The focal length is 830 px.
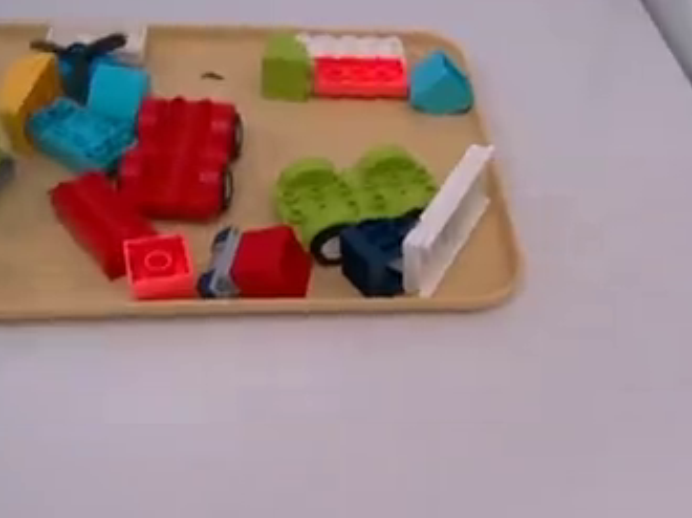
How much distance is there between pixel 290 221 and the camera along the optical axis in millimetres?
466

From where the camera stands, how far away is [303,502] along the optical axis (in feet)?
1.211

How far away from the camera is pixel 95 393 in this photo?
40.9cm

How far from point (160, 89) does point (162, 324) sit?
8.09 inches

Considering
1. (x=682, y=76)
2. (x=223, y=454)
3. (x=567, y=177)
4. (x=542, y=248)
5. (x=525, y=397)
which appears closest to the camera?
(x=223, y=454)

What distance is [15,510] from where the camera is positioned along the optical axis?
14.29 inches

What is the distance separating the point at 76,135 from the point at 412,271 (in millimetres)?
221

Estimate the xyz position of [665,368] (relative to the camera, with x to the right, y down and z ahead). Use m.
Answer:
(0.174, 0.059, 0.432)

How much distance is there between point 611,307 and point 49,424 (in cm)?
30.5

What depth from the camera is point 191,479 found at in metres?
0.376

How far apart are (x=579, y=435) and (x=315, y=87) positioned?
0.302 metres

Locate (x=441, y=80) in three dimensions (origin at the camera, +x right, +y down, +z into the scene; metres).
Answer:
(0.065, -0.118, 0.567)

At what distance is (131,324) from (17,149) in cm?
15.8

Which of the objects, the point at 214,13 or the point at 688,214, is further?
the point at 214,13

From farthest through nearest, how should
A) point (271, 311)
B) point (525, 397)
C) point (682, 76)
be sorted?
point (682, 76), point (271, 311), point (525, 397)

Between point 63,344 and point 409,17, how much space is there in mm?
389

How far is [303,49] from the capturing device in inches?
22.38

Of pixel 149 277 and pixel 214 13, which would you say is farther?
pixel 214 13

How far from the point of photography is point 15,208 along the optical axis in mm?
495

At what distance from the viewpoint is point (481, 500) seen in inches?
14.65

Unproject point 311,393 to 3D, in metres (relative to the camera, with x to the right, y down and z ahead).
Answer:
(-0.017, 0.068, 0.413)

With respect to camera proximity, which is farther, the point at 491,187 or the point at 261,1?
the point at 261,1

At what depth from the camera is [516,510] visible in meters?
0.368
